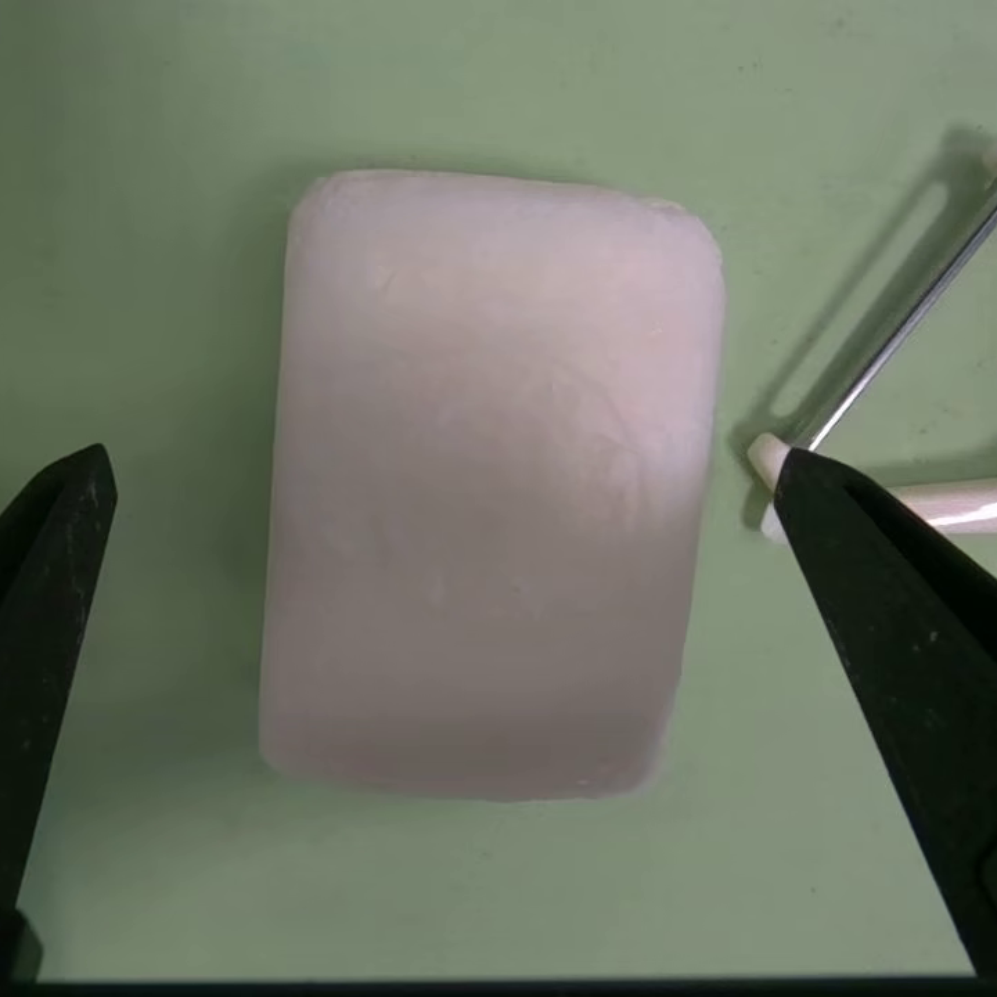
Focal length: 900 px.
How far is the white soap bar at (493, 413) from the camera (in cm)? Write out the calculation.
Physical size ≈ 8.7 cm
Edge pixels: (460, 795), (514, 181)
Apparent size = sqrt((514 - 460)^2 + (795 - 181)^2) = 616 px
Distance from the camera = focal length * physical size / apparent size = 900 * 8.7 / 616 = 12.7 cm
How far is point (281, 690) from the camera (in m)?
0.129
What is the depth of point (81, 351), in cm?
14.6
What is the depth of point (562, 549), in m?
0.124
